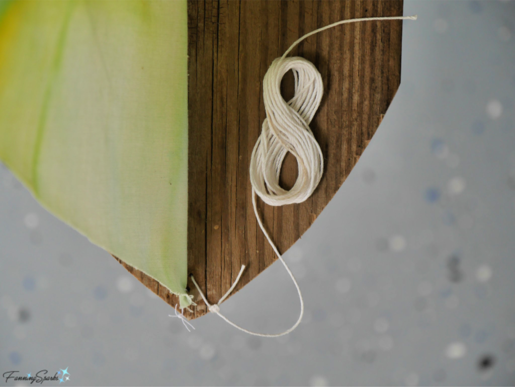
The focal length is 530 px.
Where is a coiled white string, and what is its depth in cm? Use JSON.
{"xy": [283, 141], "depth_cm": 30.7}
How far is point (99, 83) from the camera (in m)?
0.284
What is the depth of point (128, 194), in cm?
29.3
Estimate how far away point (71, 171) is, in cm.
28.0
